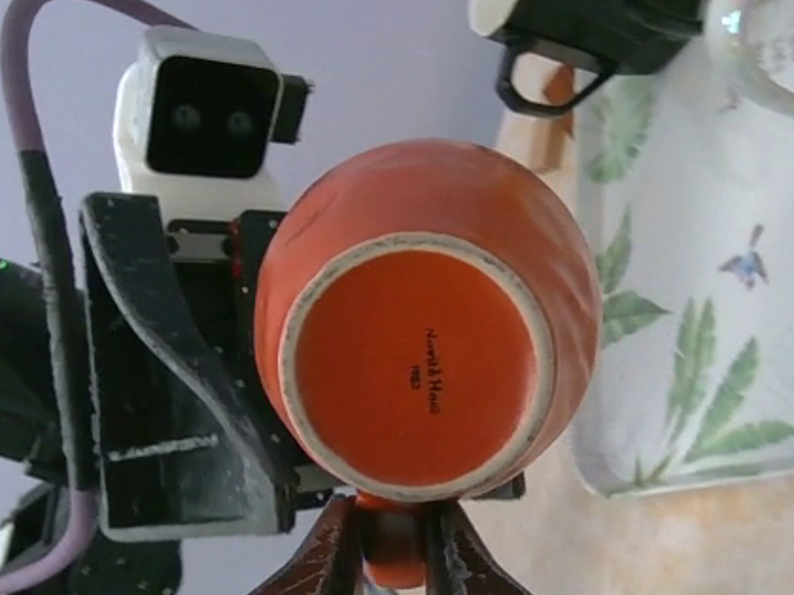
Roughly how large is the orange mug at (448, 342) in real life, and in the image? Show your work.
True span ≈ 5.4 cm
Endpoints: (302, 196), (549, 443)
Span in the image = √((549 − 302)² + (443 − 196)²) = 349 px
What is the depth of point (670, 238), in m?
0.457
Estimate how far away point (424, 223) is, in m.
0.110
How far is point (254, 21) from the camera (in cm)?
66.1
